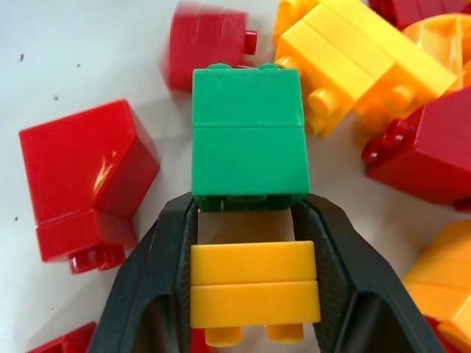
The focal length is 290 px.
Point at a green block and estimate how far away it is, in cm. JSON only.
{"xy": [251, 167], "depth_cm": 7.7}
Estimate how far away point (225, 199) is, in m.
0.081
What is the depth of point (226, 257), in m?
0.073
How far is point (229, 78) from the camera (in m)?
0.084
